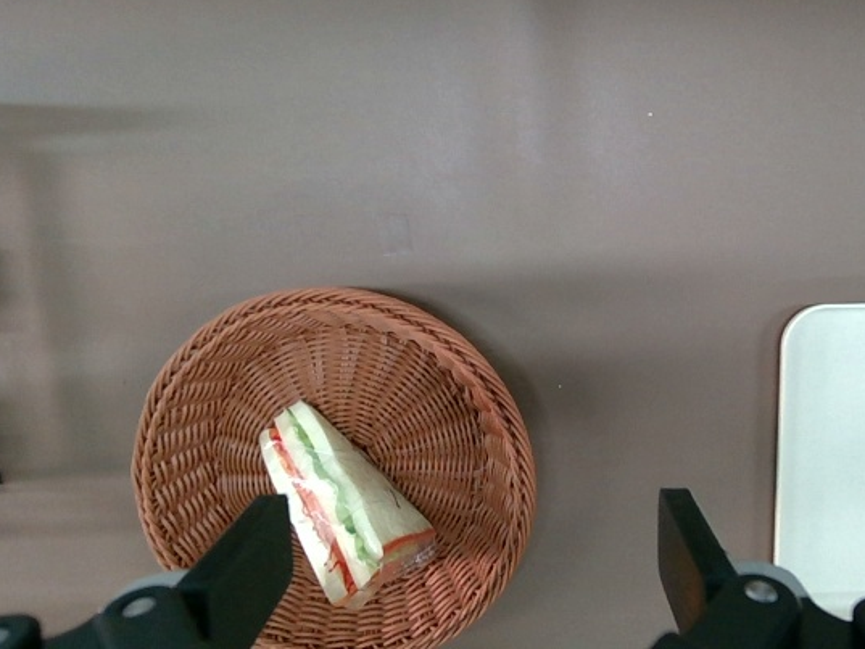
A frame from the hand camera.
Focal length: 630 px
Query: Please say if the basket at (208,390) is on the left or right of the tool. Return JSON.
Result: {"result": "left"}
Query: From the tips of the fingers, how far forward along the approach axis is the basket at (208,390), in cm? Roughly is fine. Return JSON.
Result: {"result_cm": 31}
